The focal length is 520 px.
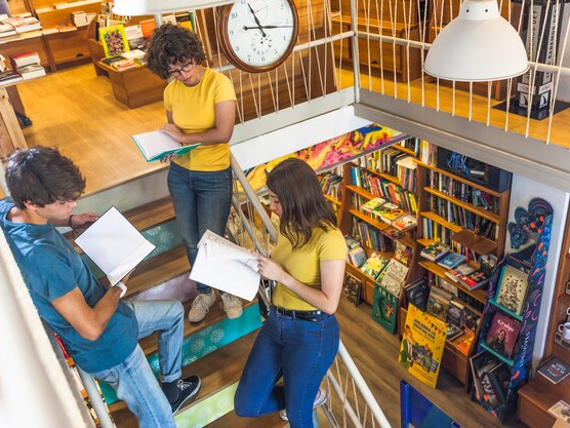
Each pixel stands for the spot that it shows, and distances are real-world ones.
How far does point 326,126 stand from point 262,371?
2.38 metres

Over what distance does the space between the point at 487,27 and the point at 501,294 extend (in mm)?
3132

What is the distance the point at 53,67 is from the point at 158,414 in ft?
19.8

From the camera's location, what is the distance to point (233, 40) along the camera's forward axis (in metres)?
3.34

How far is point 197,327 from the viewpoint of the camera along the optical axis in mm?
2649

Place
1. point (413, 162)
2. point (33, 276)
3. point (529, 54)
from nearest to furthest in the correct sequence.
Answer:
point (33, 276) → point (529, 54) → point (413, 162)

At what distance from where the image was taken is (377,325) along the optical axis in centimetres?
582

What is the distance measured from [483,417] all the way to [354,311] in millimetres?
1880

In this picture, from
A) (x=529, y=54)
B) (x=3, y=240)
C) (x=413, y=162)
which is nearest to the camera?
(x=3, y=240)

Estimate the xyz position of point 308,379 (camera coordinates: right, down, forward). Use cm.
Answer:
(10, 68, 217)

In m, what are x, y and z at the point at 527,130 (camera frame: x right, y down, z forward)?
(1.44, -0.49, 3.09)

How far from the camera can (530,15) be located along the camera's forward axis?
325 centimetres

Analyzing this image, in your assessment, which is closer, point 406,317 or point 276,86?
point 276,86

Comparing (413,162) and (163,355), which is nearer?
(163,355)

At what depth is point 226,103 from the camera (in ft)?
7.98

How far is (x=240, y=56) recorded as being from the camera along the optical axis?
11.2 feet

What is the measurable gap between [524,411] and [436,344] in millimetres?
895

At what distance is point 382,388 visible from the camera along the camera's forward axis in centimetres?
498

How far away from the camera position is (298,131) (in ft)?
13.1

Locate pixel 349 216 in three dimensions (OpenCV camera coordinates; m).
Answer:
(0.78, 0.02, 6.36)

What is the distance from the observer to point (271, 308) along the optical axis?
2335 millimetres

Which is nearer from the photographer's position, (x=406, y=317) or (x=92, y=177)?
(x=92, y=177)

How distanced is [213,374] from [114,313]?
87cm
